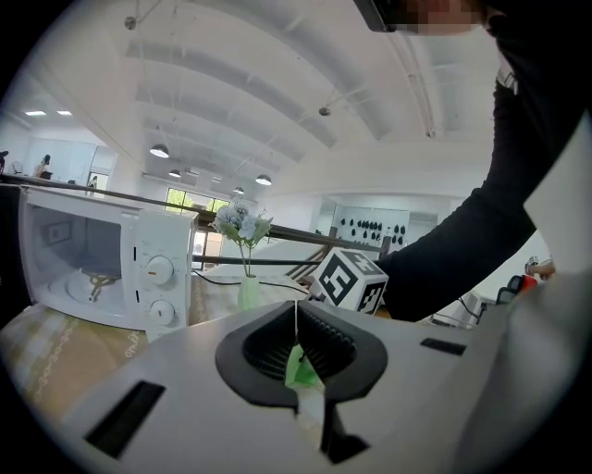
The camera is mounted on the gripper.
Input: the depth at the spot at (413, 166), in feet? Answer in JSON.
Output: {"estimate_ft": 7.0}
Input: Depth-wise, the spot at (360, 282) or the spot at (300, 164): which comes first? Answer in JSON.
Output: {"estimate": "spot at (360, 282)"}
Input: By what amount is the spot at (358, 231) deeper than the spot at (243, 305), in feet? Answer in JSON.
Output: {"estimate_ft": 14.6}
